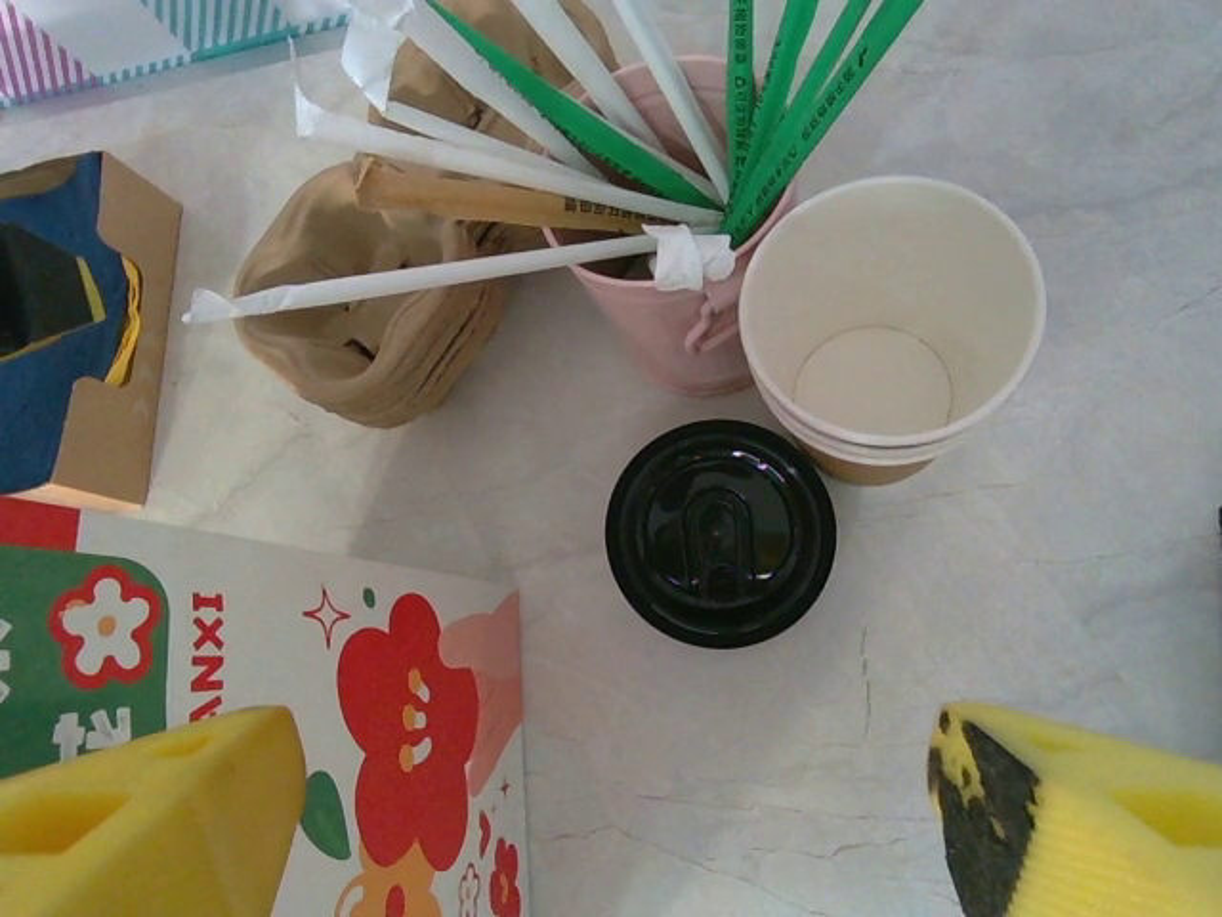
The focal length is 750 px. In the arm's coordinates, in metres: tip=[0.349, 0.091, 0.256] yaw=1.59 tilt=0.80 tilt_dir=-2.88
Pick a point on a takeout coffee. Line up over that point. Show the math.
Takeout coffee: pixel (724, 533)
Where the gripper would land: (752, 713)
Offset right in the picture ≈ -0.005 m
Offset up in the picture ≈ 0.071 m
Picture right, in the arm's axes = (cos(yaw), sin(yaw)) = (cos(1.59), sin(1.59)) = (-0.019, 1.000)
Picture up, in the arm's axes = (-sin(yaw), cos(yaw)) = (-1.000, -0.019)
Move = offset right · picture right + offset up · picture up = -0.005 · (-0.019, 1.000) + 0.071 · (-1.000, -0.019) = (-0.071, -0.006) m
New position = tip + move = (0.349, 0.091) + (-0.071, -0.006) = (0.278, 0.085) m
Distance to move = √((-0.071)² + (-0.006)²) = 0.071 m
Lined up before moving (within 0.02 m)? 0.071 ≥ 0.02, so no
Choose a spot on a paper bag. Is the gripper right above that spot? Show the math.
Paper bag: pixel (384, 709)
Where the gripper would land: (752, 713)
Offset right in the picture ≈ -0.105 m
Offset up in the picture ≈ 0.003 m
Picture right, in the arm's axes = (cos(yaw), sin(yaw)) = (cos(1.59), sin(1.59)) = (-0.019, 1.000)
Picture up, in the arm's axes = (-sin(yaw), cos(yaw)) = (-1.000, -0.019)
Move = offset right · picture right + offset up · picture up = -0.105 · (-0.019, 1.000) + 0.003 · (-1.000, -0.019) = (-0.001, -0.105) m
New position = tip + move = (0.349, 0.091) + (-0.001, -0.105) = (0.348, -0.014) m
Distance to move = √((-0.001)² + (-0.105)²) = 0.105 m
Lined up (within 0.02 m)? 0.105 ≥ 0.02, so no
